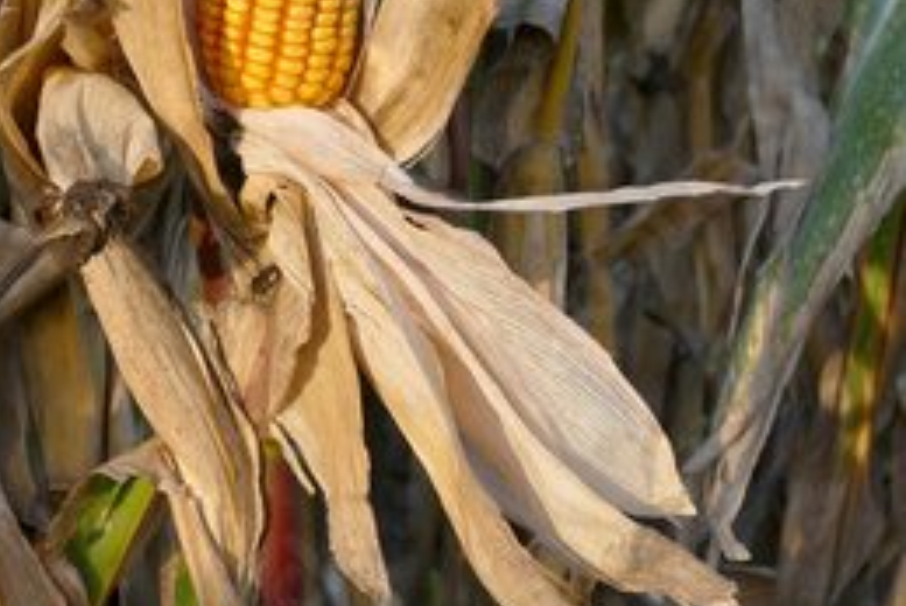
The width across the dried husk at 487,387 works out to 5.9 cm.
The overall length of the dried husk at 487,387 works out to 18.6 cm.
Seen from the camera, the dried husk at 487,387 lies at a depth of 66.9 cm.
